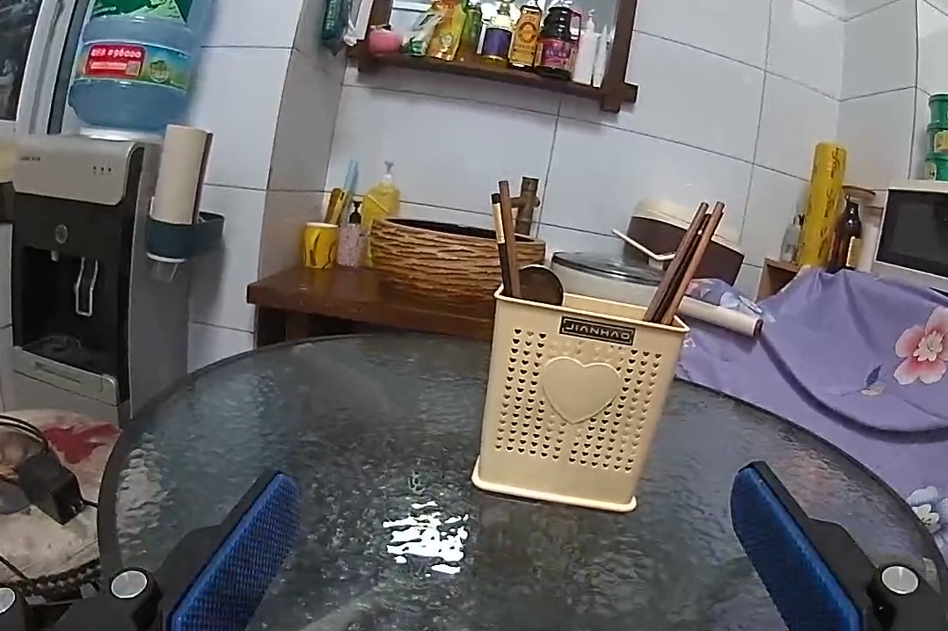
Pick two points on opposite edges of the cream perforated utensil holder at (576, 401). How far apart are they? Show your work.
Actual size ≈ 13.0 cm
Opposite edges: (488, 387), (661, 413)
Size in the image = √((661 - 488)² + (413 - 387)²) = 175 px
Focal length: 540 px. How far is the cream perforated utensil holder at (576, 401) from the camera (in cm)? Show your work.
Depth = focal length · actual size / size in the image = 540 · 13.0 / 175 = 40.1 cm
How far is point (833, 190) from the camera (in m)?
1.274
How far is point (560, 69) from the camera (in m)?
1.245
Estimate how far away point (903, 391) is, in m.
0.787
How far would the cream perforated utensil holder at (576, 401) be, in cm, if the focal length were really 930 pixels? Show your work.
Depth = focal length · actual size / size in the image = 930 · 13.0 / 175 = 69.1 cm
